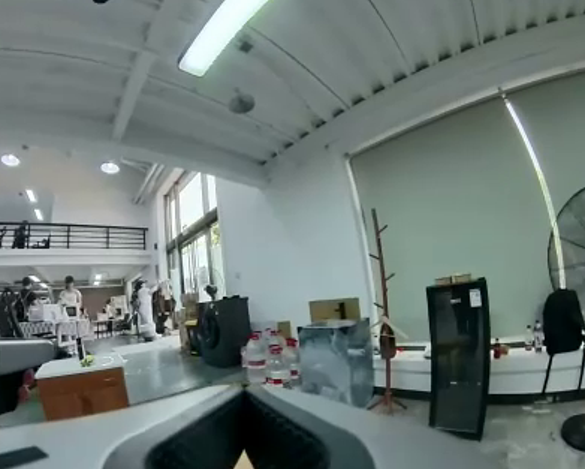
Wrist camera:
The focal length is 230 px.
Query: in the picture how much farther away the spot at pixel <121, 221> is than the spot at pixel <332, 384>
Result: Close to 4.15 meters.
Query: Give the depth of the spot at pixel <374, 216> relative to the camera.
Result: That's 1.97 meters.
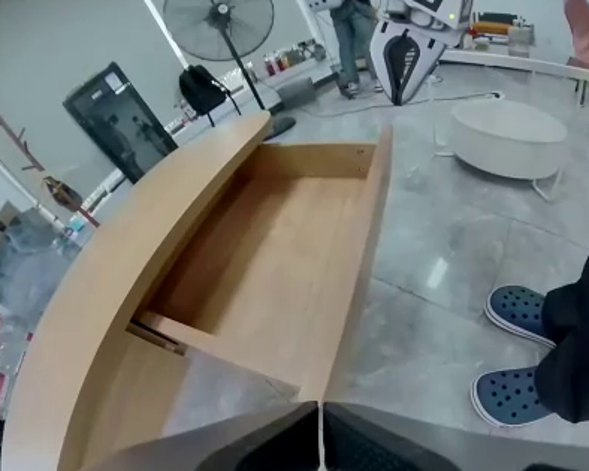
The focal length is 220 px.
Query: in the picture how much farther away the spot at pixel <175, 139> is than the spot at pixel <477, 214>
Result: Close to 1.39 meters.
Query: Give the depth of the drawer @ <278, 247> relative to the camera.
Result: That's 0.32 meters.
